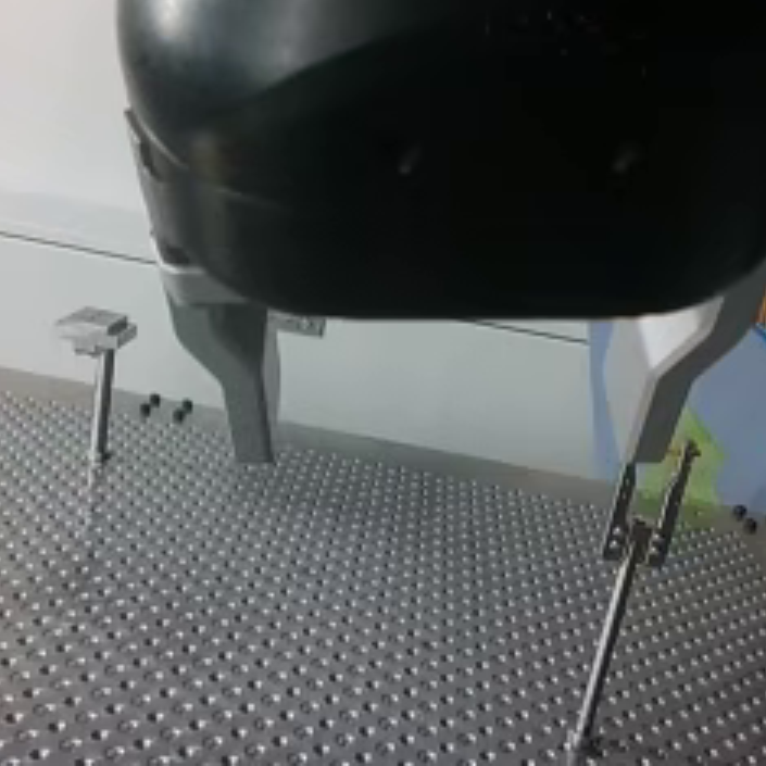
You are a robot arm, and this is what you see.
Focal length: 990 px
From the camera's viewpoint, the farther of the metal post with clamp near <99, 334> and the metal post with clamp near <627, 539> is the metal post with clamp near <99, 334>.
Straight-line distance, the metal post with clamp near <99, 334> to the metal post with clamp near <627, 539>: 15.0 inches.
